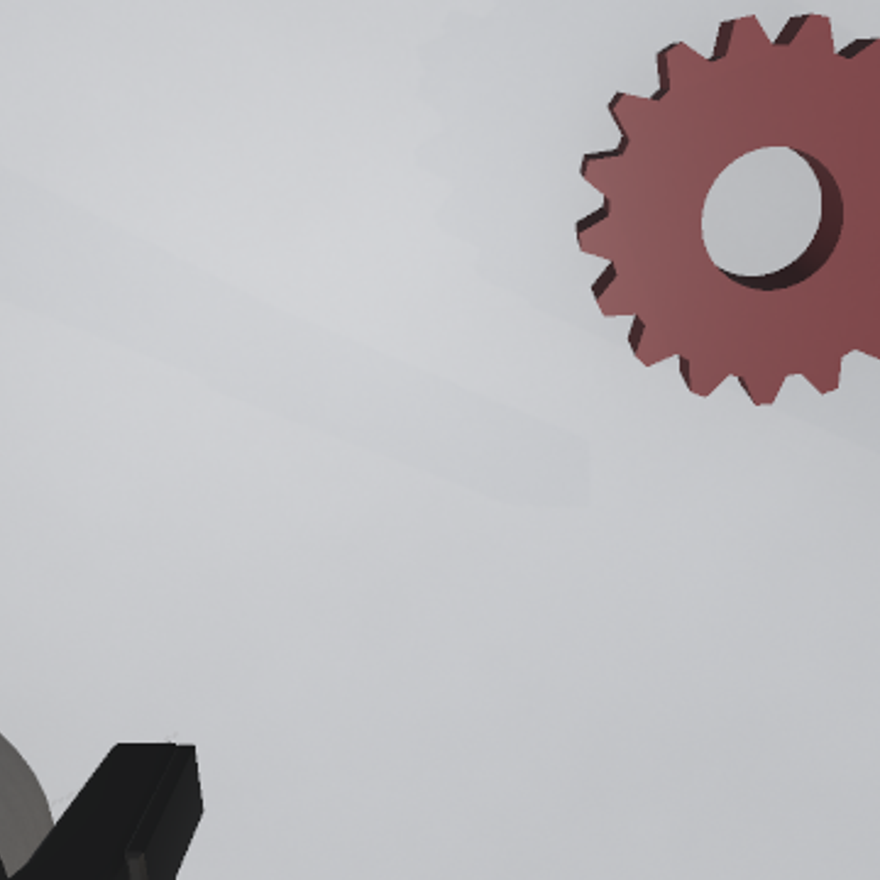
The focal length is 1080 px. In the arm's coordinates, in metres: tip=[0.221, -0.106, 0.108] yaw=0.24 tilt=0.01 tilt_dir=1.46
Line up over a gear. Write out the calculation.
Gear: at (851, 233)
Going straight down, the gripper lands at: (596, 646)
Gap right in the image ≈ 0.031 m
Gap up in the image ≈ 0.062 m
Image right, in the arm's axes = (cos(yaw), sin(yaw)) = (cos(0.24), sin(0.24)) = (0.971, 0.238)
Image up, in the arm's axes = (-sin(yaw), cos(yaw)) = (-0.238, 0.971)
Move = gap right × image right + gap up × image up = 0.031 × (0.971, 0.238) + 0.062 × (-0.238, 0.971) = (0.015, 0.068) m
Goal = tip + move = (0.221, -0.106) + (0.015, 0.068) = (0.236, -0.038) m
Length of the move = √(0.015² + 0.068²) = 0.070 m
Lined up before moving (within 0.02 m)? 0.070 ≥ 0.02, so no
